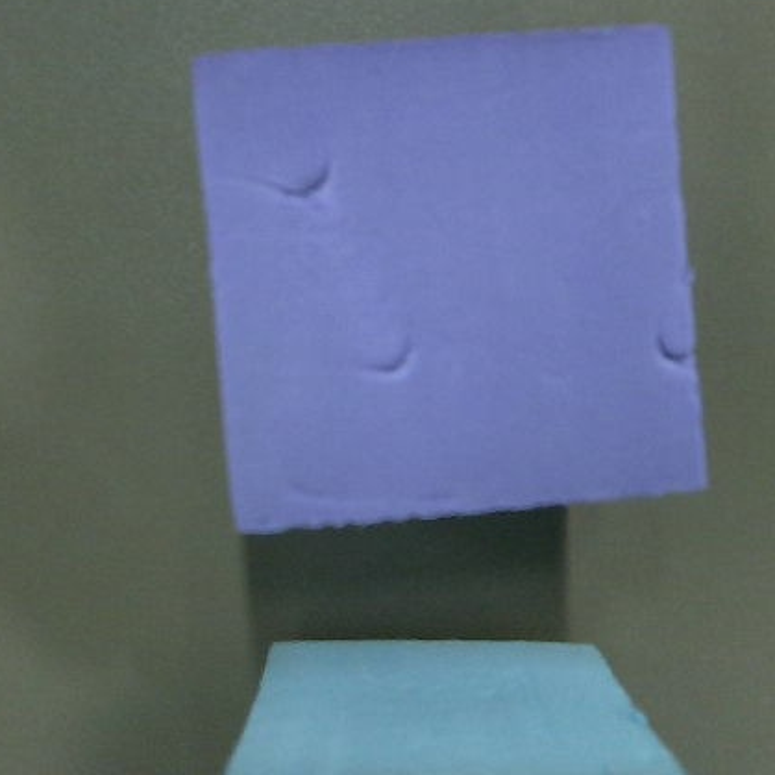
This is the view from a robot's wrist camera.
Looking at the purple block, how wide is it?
6.0 cm
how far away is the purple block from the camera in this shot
10.8 cm
